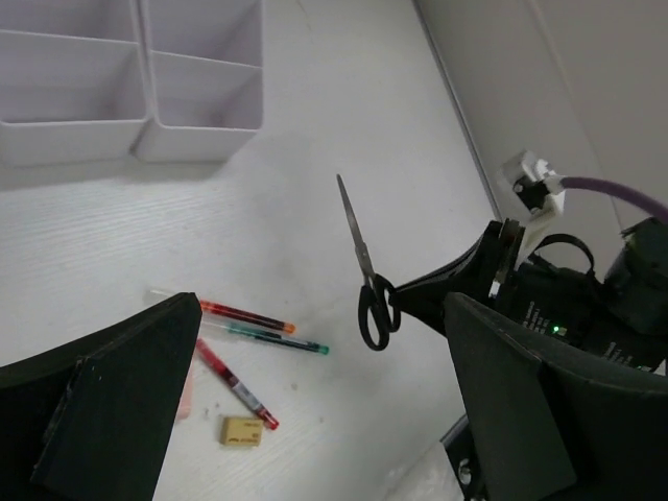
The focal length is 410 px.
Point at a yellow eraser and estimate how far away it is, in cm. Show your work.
Location: (242, 432)
Endpoints: (222, 432), (261, 432)
Size in pixels = 261 - 222 = 39 px
Physical size: about 3.4 cm
Depth = focal length * physical size / size in pixels = 410 * 3.4 / 39 = 35.7 cm
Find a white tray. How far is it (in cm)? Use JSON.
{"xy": [203, 42], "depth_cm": 36.2}
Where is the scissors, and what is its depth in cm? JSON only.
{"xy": [377, 286], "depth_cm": 36.3}
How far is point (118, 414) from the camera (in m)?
0.095
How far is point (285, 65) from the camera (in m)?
0.483
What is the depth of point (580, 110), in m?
0.639
